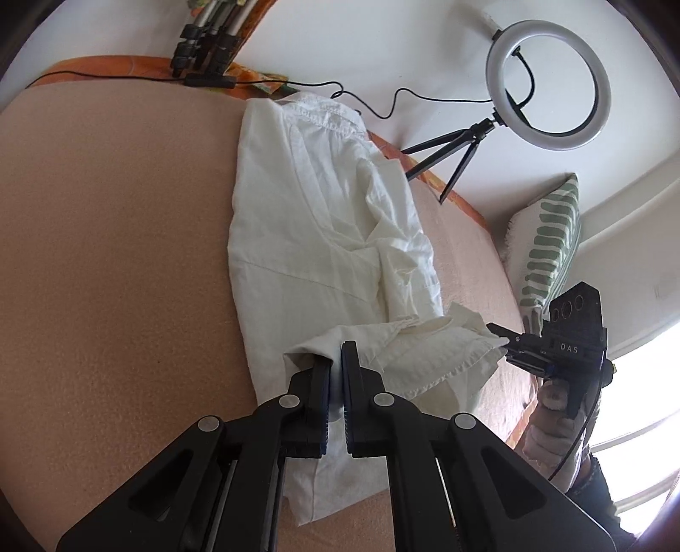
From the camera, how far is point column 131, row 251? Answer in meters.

Relative to the camera, point column 131, row 251 sits at a depth of 0.134 metres.

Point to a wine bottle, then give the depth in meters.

The camera can't see the wine bottle from here.

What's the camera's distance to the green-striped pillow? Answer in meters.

The estimated depth of the green-striped pillow from the camera is 0.659 metres.

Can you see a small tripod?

yes

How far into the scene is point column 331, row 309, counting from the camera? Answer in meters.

In camera coordinates, point column 331, row 309 has a depth of 0.185 metres.

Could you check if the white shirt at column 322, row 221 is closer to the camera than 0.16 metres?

no

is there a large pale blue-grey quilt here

no

